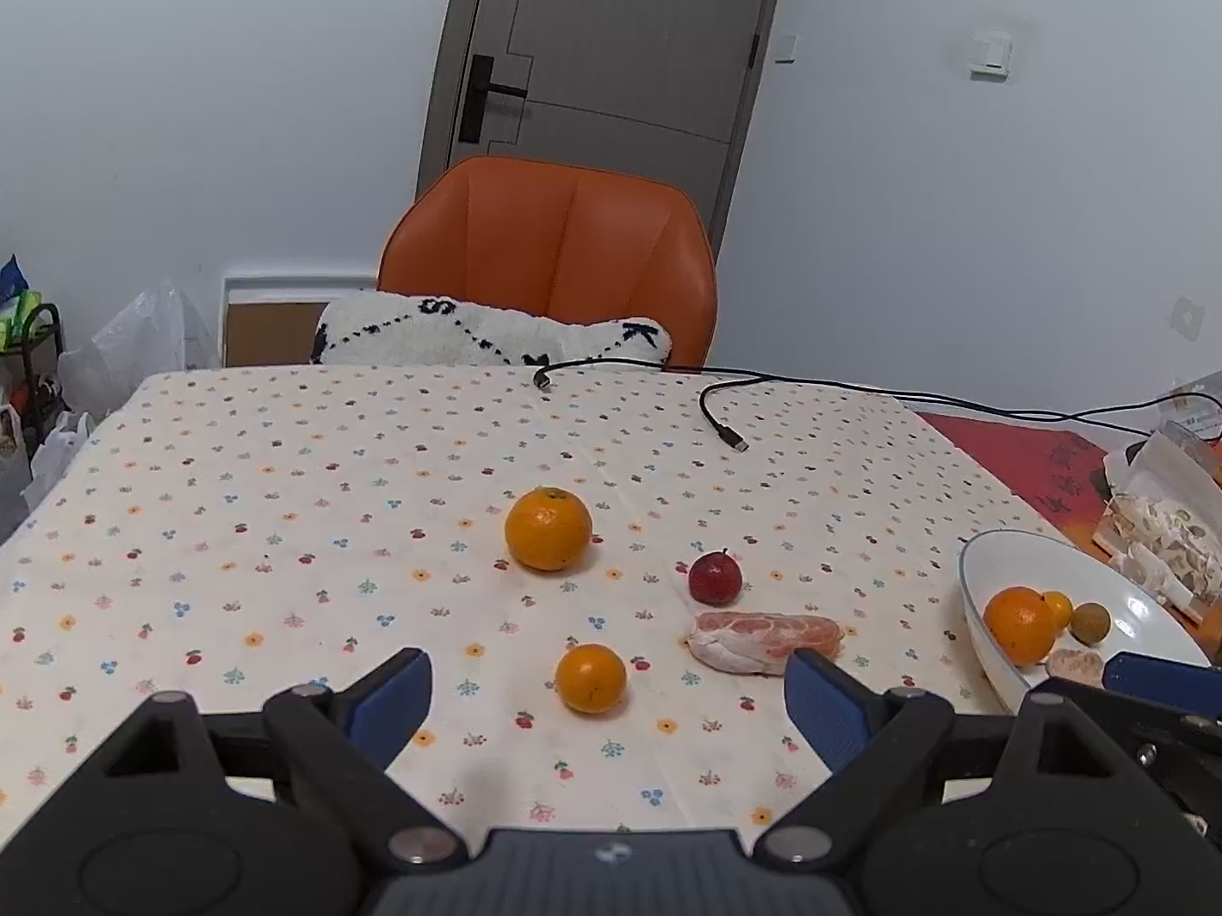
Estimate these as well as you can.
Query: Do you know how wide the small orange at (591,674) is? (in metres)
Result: I'd put it at 0.026m.
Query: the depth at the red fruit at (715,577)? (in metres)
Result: 0.291m from the camera.
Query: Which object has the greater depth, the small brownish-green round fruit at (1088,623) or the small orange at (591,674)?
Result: The small brownish-green round fruit is further away.
